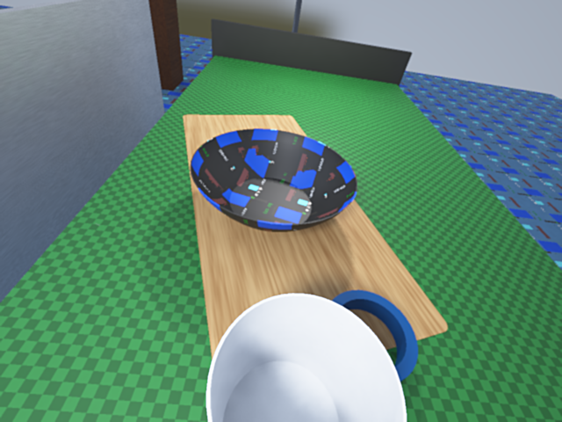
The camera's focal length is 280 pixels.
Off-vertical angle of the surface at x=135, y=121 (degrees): 0
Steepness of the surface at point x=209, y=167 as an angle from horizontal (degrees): 52
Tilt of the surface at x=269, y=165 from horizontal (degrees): 46
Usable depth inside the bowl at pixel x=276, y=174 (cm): 6.9
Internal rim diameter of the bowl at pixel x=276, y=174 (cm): 24.4
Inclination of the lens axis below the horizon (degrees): 41
